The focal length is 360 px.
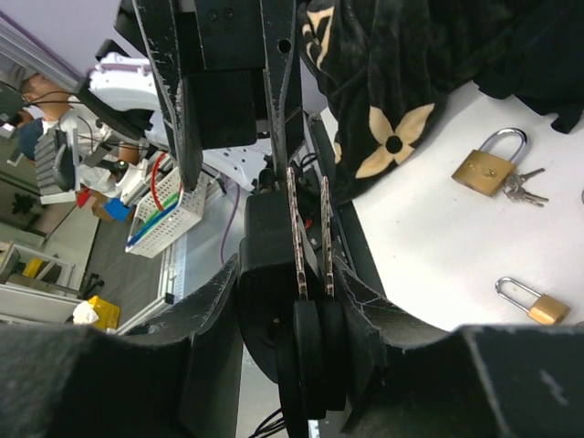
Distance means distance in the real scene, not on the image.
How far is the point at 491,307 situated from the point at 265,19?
1.297ft

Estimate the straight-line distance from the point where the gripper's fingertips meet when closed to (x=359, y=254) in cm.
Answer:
45.5

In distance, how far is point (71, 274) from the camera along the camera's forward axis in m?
4.18

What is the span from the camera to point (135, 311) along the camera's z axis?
2810mm

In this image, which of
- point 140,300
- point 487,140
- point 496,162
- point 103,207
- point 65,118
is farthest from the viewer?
point 103,207

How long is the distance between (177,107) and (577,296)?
0.42 meters

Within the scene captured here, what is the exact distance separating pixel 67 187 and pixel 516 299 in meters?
0.83

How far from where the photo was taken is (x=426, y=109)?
0.56m

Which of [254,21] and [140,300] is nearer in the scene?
[254,21]

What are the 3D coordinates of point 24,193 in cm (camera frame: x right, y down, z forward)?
(-338.4, -33.2, 445.6)

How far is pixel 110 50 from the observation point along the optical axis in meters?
0.48

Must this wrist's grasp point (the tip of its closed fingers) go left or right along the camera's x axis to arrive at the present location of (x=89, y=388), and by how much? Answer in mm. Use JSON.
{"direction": "left", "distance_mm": 16}

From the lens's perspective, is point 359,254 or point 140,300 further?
point 140,300

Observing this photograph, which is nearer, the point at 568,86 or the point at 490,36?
the point at 568,86

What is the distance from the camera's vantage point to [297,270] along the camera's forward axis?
116mm

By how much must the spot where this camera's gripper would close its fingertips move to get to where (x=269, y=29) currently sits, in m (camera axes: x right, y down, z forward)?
(-0.011, -0.123, 0.049)

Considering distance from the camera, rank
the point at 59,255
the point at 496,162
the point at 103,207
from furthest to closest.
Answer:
1. the point at 59,255
2. the point at 103,207
3. the point at 496,162

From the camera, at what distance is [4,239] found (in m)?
4.30

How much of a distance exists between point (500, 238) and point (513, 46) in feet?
0.81

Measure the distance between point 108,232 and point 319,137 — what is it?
413.8cm

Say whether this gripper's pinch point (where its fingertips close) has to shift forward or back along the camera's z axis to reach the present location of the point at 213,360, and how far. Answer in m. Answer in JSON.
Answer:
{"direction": "back", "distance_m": 0.117}

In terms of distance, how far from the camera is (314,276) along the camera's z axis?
12.2cm

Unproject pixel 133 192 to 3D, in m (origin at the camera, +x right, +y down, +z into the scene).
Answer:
(-0.631, -0.112, 1.416)

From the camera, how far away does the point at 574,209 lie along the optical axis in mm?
402

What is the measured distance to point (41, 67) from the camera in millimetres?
693

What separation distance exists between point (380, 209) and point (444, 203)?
109mm

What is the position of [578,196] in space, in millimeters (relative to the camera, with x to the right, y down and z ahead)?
(329, -27, 405)
